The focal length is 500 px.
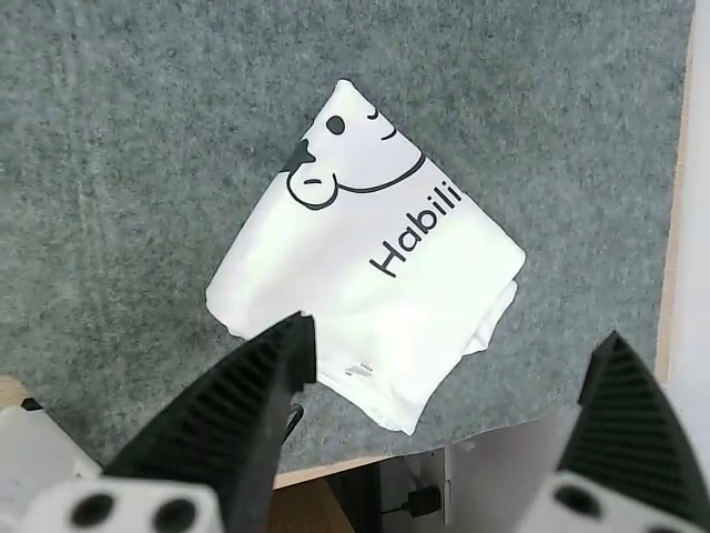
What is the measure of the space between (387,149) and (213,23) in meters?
0.11

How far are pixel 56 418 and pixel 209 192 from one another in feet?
0.47

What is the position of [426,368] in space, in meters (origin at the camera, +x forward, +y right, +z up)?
(0.312, 0.048, -0.066)

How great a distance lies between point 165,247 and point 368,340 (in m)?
0.12

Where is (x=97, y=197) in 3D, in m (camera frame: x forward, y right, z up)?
(0.257, -0.128, 0.032)

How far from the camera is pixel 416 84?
30.5 centimetres

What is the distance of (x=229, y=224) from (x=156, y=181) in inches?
1.69

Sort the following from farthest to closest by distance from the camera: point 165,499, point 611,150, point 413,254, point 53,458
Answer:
point 611,150 → point 413,254 → point 53,458 → point 165,499

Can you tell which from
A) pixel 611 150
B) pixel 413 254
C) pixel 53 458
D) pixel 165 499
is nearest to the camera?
pixel 165 499

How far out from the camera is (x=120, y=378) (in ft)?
0.90

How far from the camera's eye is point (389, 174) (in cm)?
28.8

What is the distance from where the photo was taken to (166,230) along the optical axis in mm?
270

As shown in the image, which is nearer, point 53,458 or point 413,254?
point 53,458

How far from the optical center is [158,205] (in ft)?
0.88

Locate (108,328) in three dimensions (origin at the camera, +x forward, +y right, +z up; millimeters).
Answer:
(269, -128, -36)

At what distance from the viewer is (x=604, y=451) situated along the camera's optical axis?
8.6 centimetres

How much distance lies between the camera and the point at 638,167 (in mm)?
379

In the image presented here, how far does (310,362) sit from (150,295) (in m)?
0.18

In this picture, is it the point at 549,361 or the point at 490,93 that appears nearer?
the point at 490,93

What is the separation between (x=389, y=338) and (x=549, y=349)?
0.15 m

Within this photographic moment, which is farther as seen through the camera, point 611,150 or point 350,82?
point 611,150

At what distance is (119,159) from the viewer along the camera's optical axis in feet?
0.84

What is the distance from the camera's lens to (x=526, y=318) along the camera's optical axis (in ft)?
1.21
